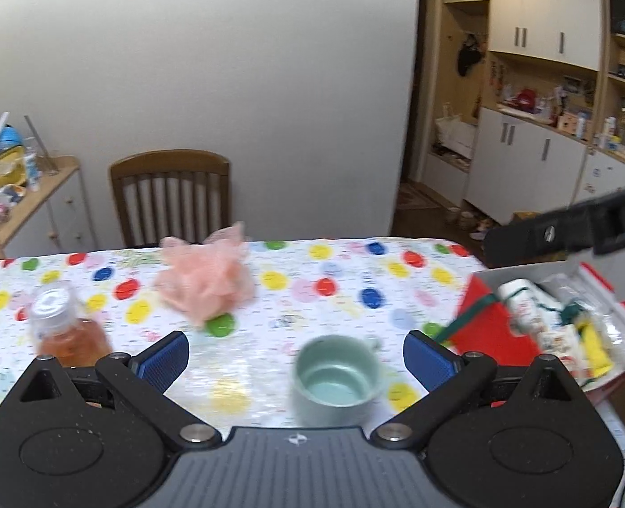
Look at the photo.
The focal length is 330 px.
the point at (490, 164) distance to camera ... 87 in
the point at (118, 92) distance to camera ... 35 in
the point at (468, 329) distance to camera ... 15 in
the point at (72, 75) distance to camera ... 31 in
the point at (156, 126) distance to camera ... 39 in
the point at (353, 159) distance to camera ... 51 in
